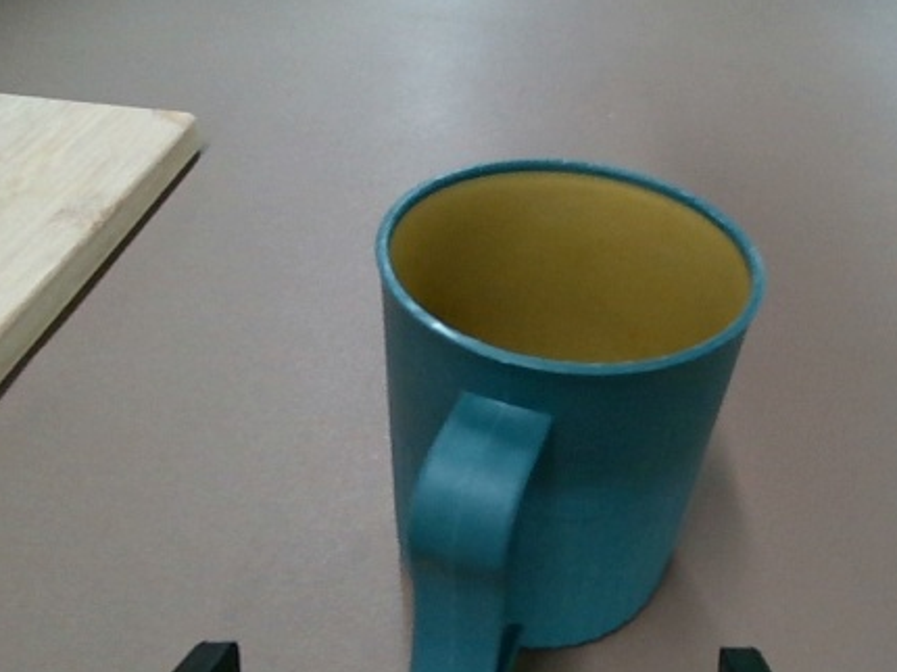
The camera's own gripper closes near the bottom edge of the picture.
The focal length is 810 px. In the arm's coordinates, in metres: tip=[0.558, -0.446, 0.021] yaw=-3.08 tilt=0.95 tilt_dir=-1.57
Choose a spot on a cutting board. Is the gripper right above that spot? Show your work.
Cutting board: at (11, 195)
Spot straight below the gripper: (483, 660)
Gap right in the image ≈ -0.191 m
Gap up in the image ≈ 0.195 m
Image right, in the arm's axes = (cos(yaw), sin(yaw)) = (cos(-3.08), sin(-3.08)) = (-0.998, -0.062)
Image up, in the arm's axes = (-sin(yaw), cos(yaw)) = (0.062, -0.998)
Move = gap right × image right + gap up × image up = -0.191 × (-0.998, -0.062) + 0.195 × (0.062, -0.998) = (0.203, -0.183) m
Goal = tip + move = (0.558, -0.446) + (0.203, -0.183) = (0.761, -0.629) m
Length of the move = √(0.203² + (-0.183)²) = 0.273 m
Lined up (within 0.02 m)? 0.273 ≥ 0.02, so no
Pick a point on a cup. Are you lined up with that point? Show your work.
Cup: at (572, 303)
Spot straight below the gripper: (483, 660)
Gap right in the image ≈ 0.018 m
Gap up in the image ≈ 0.086 m
Image right, in the arm's axes = (cos(yaw), sin(yaw)) = (cos(-3.08), sin(-3.08)) = (-0.998, -0.062)
Image up, in the arm's axes = (-sin(yaw), cos(yaw)) = (0.062, -0.998)
Move = gap right × image right + gap up × image up = 0.018 × (-0.998, -0.062) + 0.086 × (0.062, -0.998) = (-0.013, -0.087) m
Goal = tip + move = (0.558, -0.446) + (-0.013, -0.087) = (0.545, -0.533) m
Length of the move = √((-0.013)² + (-0.087)²) = 0.088 m
Lined up (within 0.02 m)? 0.088 ≥ 0.02, so no
